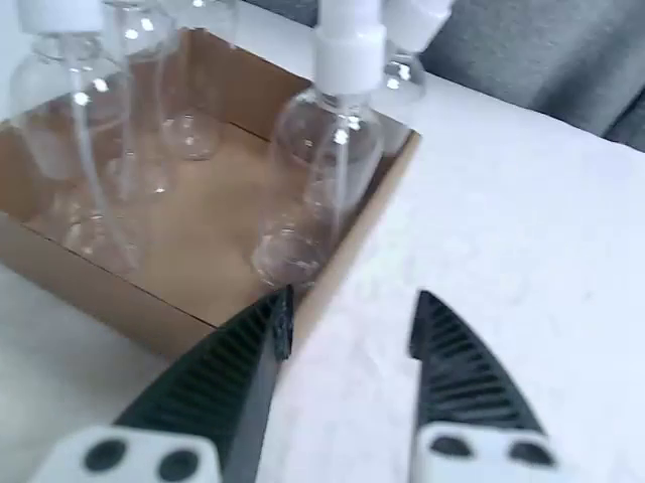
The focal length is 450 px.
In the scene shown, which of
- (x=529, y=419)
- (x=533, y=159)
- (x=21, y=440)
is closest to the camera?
(x=529, y=419)

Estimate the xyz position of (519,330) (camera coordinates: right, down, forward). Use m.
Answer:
(0.114, 0.054, 0.276)

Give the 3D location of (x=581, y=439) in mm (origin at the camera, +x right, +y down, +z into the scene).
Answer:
(133, 105, 242)

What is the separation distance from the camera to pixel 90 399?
19.6 centimetres

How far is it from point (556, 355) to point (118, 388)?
0.238m

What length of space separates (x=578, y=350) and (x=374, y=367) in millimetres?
133

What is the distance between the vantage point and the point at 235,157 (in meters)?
0.333

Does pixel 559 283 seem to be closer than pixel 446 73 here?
Yes

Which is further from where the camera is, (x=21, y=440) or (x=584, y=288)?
(x=584, y=288)

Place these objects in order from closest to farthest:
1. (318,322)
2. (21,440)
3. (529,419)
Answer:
(529,419)
(21,440)
(318,322)

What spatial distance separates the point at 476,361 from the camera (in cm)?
10.0

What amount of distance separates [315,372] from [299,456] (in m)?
0.041

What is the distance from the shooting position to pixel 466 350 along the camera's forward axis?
0.104 metres

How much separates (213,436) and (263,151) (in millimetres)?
285

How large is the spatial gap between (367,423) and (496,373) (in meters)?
0.139

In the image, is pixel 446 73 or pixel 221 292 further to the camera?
pixel 446 73

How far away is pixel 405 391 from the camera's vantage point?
0.236m

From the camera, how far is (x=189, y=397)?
9.0 cm

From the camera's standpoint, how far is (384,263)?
0.954 ft

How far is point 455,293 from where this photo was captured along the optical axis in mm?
284

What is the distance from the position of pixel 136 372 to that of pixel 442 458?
177mm

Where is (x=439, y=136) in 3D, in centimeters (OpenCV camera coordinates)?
(9.7, -9.4, 40.4)

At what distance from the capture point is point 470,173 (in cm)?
37.6
